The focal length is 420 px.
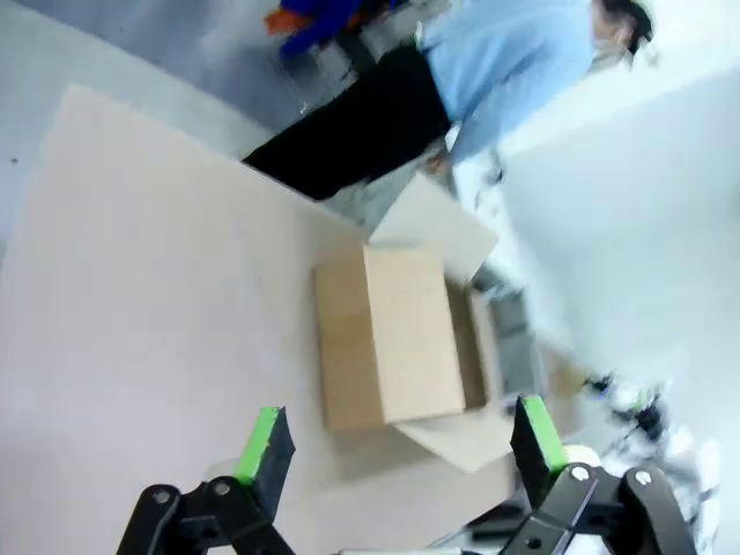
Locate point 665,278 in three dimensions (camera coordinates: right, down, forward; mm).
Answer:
(2260, -44, 2657)

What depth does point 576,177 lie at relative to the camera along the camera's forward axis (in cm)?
216.1

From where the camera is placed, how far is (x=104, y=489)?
0.293m

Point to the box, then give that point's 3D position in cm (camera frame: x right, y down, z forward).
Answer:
(393, 348), at (3.1, 8.4, 53.9)

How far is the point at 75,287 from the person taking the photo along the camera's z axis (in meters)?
0.332

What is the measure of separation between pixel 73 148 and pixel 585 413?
324.8 cm

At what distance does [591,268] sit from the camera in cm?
308.7

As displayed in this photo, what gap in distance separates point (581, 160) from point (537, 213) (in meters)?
0.563

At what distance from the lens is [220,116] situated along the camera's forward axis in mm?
1666

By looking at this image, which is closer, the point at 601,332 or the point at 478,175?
the point at 478,175

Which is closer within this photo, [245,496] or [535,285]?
[245,496]

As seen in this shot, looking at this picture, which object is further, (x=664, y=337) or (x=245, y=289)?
(x=664, y=337)

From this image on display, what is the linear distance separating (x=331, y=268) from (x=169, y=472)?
36.0 centimetres

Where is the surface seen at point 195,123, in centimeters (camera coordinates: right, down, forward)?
(-71.5, -66.1, 153.9)

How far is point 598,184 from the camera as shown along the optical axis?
87.28 inches

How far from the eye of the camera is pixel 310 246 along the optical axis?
63.9 centimetres

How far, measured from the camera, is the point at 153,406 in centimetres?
36.6

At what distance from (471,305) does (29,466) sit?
0.734 meters
